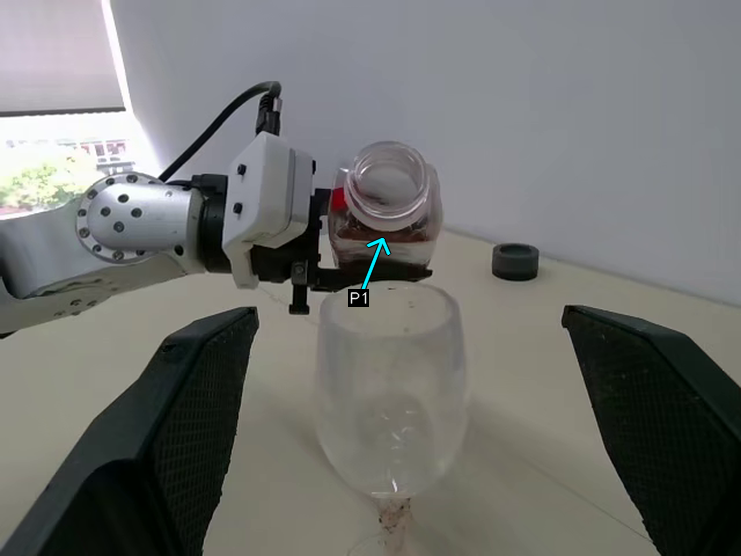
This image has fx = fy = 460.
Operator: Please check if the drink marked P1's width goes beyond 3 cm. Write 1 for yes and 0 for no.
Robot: 1
